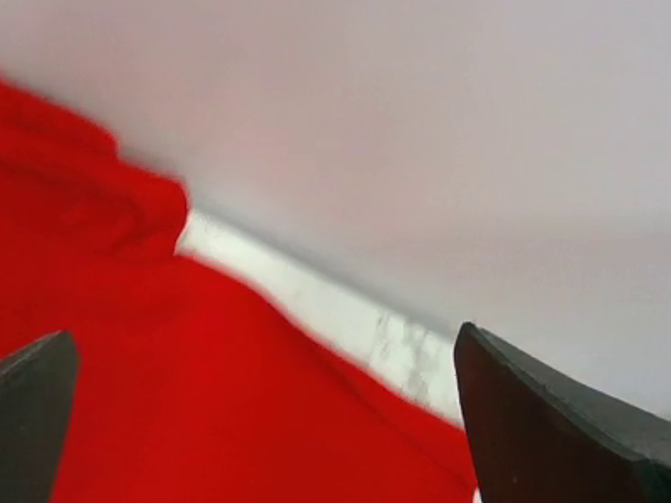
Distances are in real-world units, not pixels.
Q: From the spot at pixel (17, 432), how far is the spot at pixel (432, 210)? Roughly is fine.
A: Around 400 millimetres
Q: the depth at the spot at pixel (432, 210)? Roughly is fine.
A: Around 484 millimetres
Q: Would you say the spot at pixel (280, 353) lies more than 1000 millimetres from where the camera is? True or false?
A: False
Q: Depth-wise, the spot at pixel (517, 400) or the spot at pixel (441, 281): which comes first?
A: The spot at pixel (517, 400)
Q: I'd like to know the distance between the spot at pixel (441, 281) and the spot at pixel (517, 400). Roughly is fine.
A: Around 471 millimetres
